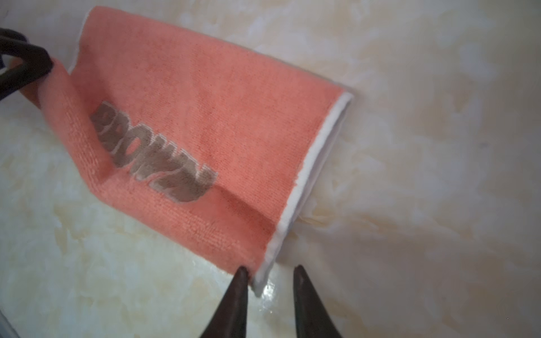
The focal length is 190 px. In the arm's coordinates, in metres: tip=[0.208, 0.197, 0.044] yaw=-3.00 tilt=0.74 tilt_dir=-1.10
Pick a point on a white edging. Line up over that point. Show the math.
White edging: pixel (286, 218)
Going straight down, the gripper lands at: (269, 274)
Offset right in the image ≈ 0.007 m
Offset up in the image ≈ 0.026 m
Image right, in the arm's axes = (cos(yaw), sin(yaw)) = (cos(-3.00), sin(-3.00)) = (-0.990, -0.141)
Image up, in the arm's axes = (-sin(yaw), cos(yaw)) = (0.141, -0.990)
Move = offset right * image right + offset up * image up = 0.007 * (-0.990, -0.141) + 0.026 * (0.141, -0.990) = (-0.003, -0.027) m
New position = tip + move = (0.208, 0.197) + (-0.003, -0.027) = (0.205, 0.170) m
Length of the move = sqrt((-0.003)^2 + (-0.027)^2) = 0.027 m
Lined up before the move (within 0.02 m)? 0.027 >= 0.02, so no
